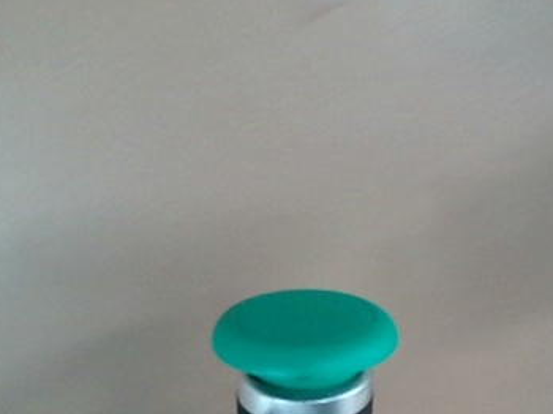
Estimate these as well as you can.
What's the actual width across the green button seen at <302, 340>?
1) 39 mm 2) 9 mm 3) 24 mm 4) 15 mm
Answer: 1
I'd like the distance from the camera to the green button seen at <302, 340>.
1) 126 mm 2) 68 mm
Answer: 1
